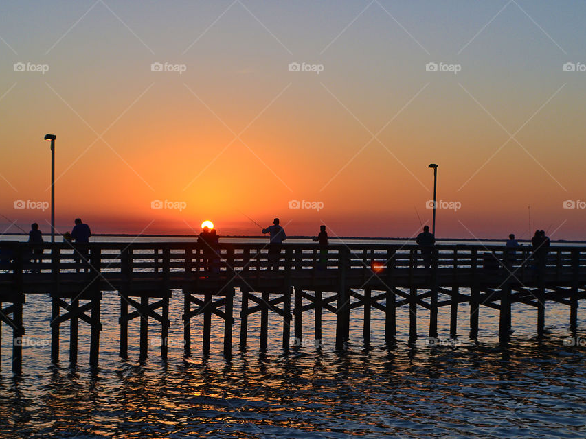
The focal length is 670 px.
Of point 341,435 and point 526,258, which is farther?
point 526,258

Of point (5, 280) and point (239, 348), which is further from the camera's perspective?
point (239, 348)

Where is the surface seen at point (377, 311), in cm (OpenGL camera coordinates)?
(517, -562, -4085)

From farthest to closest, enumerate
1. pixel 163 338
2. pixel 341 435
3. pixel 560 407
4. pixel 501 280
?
pixel 501 280, pixel 163 338, pixel 560 407, pixel 341 435

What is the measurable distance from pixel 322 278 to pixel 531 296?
998 cm

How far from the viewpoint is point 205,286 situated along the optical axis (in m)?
19.8

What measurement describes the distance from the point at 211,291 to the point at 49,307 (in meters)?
25.2

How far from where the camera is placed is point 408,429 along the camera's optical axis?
13345mm

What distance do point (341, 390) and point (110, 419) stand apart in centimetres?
578

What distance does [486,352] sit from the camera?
2283 cm

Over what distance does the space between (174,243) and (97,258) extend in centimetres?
227

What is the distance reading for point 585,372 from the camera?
64.1 feet

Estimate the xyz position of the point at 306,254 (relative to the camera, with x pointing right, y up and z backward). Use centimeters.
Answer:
(45, -116, -2186)

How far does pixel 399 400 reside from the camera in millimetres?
15681

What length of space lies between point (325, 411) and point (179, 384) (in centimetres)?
436

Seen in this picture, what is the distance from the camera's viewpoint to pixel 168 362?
2006 cm

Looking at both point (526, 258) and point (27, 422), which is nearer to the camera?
point (27, 422)

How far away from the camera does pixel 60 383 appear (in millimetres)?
16965

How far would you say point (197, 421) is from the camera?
1358cm

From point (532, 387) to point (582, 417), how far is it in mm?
2798

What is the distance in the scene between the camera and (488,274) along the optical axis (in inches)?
1019

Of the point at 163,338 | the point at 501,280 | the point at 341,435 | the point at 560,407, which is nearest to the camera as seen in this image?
the point at 341,435

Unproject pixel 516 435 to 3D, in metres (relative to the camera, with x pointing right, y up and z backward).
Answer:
(4.37, -4.25, -13.07)
